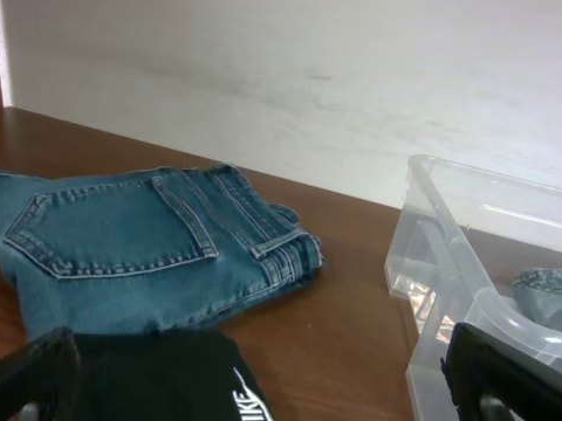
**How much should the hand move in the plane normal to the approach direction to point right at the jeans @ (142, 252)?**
left by 0.102 meters; down by 0.095 meters

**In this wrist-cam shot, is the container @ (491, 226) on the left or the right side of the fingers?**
right

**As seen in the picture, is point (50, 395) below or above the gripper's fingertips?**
below

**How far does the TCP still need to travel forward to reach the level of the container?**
0.306 meters

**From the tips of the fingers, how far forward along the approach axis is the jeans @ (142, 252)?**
0.194 meters

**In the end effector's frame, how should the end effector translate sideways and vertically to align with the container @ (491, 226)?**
right by 0.252 meters; down by 0.130 meters

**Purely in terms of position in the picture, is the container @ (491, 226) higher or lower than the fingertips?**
higher

